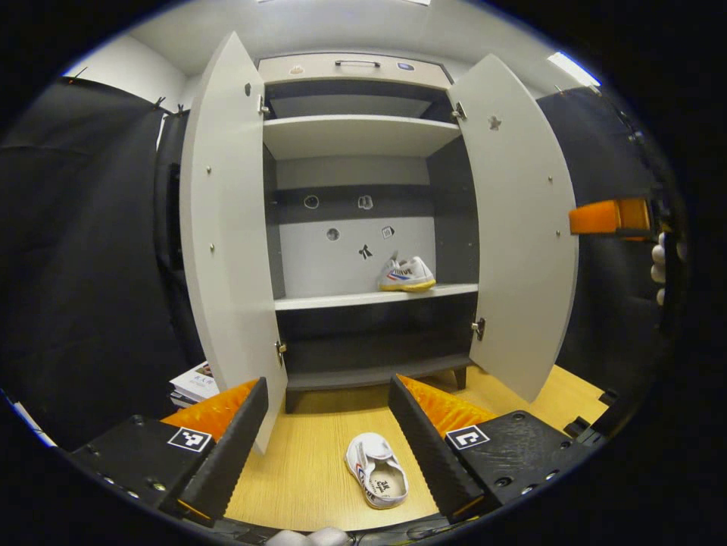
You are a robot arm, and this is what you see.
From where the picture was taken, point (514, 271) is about 17.2 in away.
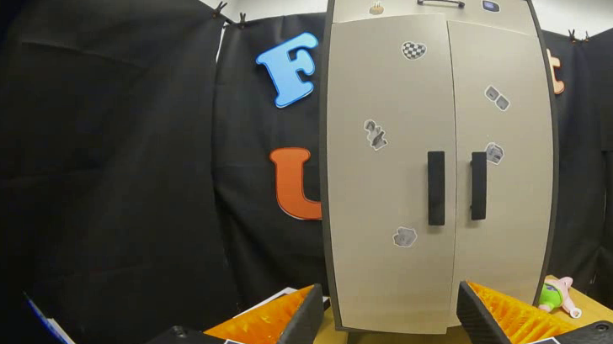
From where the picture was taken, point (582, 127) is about 27.9 in away.
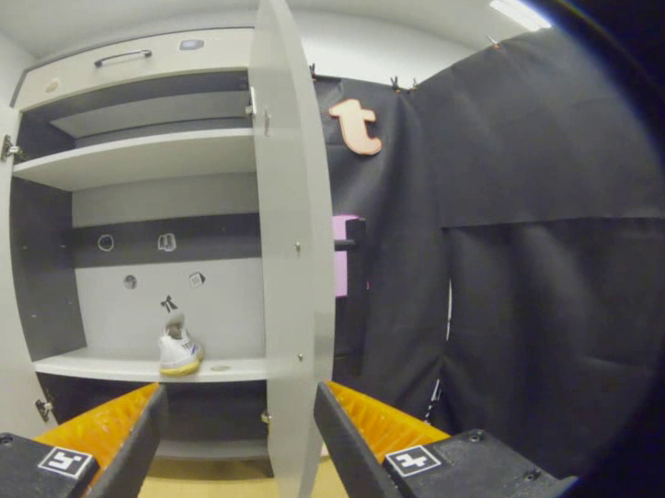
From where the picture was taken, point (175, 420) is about 19.3 in away.
